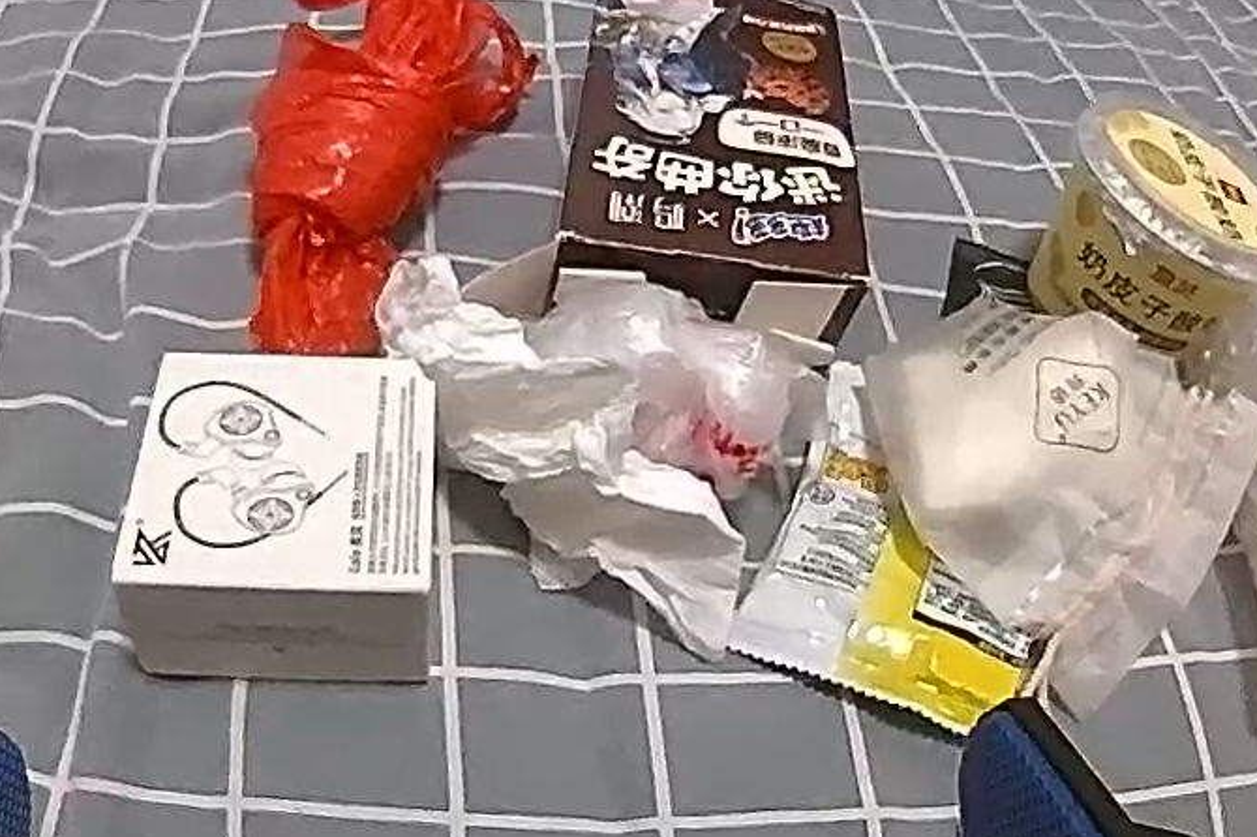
If this photo were rotated 90 degrees counterclockwise, would the yellow yogurt cup @ (x=1156, y=222) end up nearer the top or bottom?
A: top B: bottom
A
If the yellow yogurt cup @ (x=1156, y=222) stays put and the yellow sachet @ (x=897, y=607) is nudged so they touch, which way is the yellow sachet @ (x=897, y=607) nudged, left or right, as the camera sees it?
A: right B: left
A
Which vertical edge of the picture, right or left, is nearest to the white earphone box @ (x=286, y=517)?
A: right B: left
B
